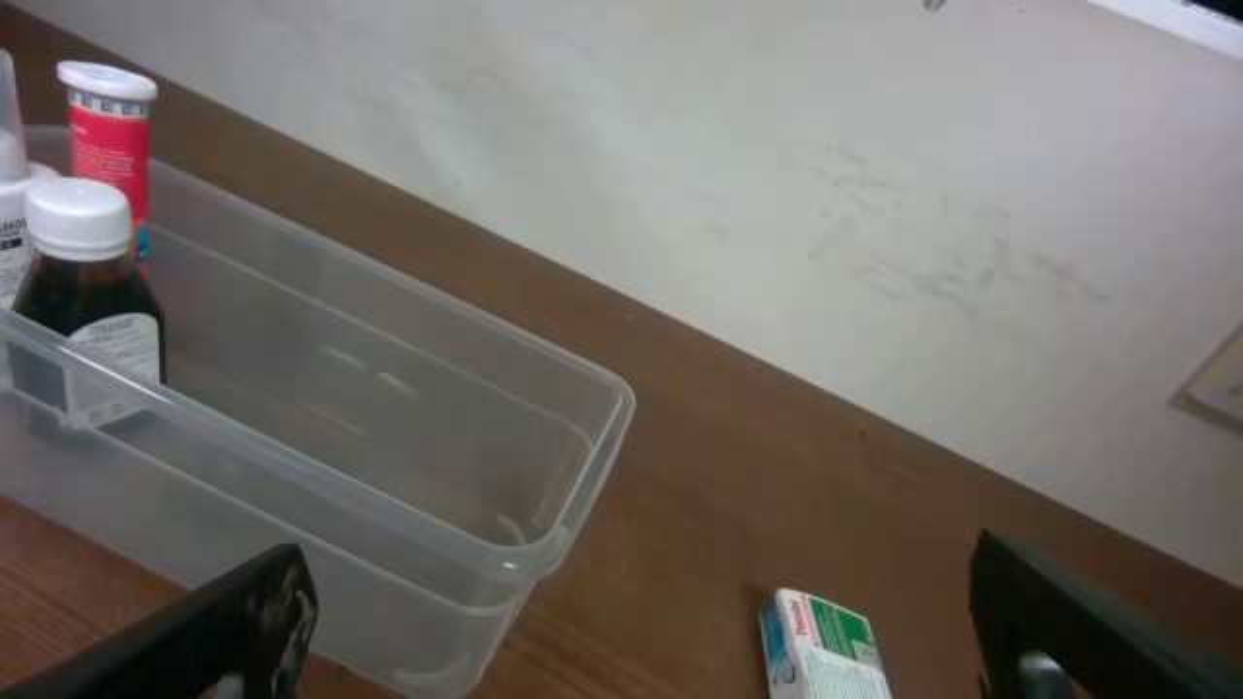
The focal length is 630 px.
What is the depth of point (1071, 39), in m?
0.482
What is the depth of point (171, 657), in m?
0.064
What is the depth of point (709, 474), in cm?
43.7
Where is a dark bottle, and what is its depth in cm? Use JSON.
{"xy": [84, 294], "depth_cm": 24.9}
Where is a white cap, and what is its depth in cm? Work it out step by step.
Location: (80, 224)
Endpoints: (79, 179), (79, 261)
Span in pixels = 261 - 179 = 82 px
Real span ~ 3.4 cm
Depth = focal length * real span / span in pixels = 630 * 3.4 / 82 = 26.1 cm
